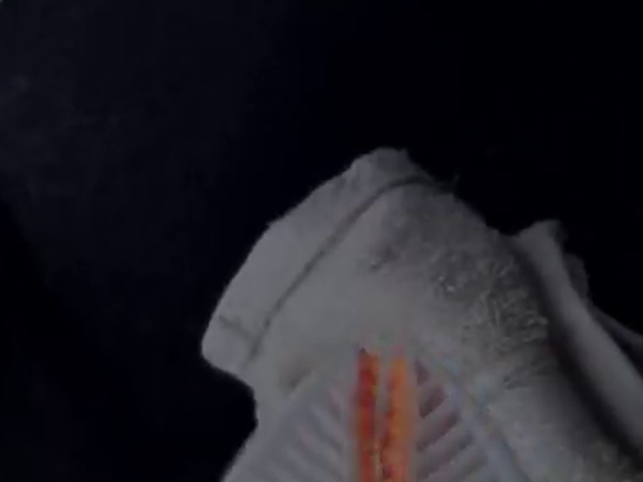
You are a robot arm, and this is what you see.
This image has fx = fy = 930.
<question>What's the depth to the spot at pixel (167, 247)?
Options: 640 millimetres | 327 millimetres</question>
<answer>327 millimetres</answer>
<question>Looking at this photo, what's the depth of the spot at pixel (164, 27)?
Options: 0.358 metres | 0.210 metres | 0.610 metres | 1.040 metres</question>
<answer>0.358 metres</answer>
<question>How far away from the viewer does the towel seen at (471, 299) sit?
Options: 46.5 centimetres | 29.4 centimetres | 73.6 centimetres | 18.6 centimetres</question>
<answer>18.6 centimetres</answer>
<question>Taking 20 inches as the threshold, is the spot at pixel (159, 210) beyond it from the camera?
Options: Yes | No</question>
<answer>No</answer>
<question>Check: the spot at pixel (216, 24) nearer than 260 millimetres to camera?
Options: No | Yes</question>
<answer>No</answer>
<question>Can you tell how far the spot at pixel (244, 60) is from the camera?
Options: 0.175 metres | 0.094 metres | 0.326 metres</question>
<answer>0.326 metres</answer>
